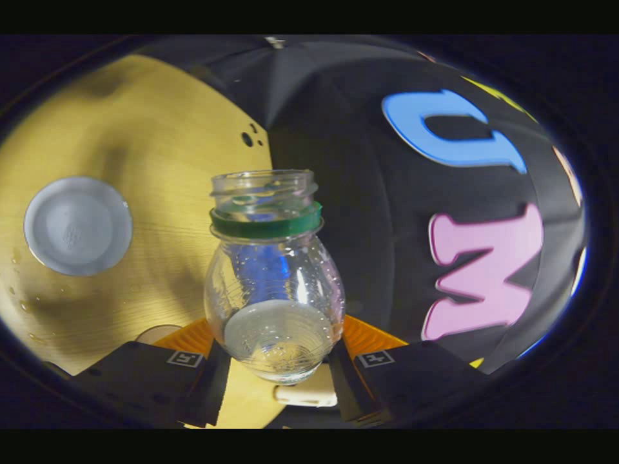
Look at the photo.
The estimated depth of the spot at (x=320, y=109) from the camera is 429mm.
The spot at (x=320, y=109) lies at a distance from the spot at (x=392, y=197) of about 342mm.
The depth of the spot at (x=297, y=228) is 72mm.
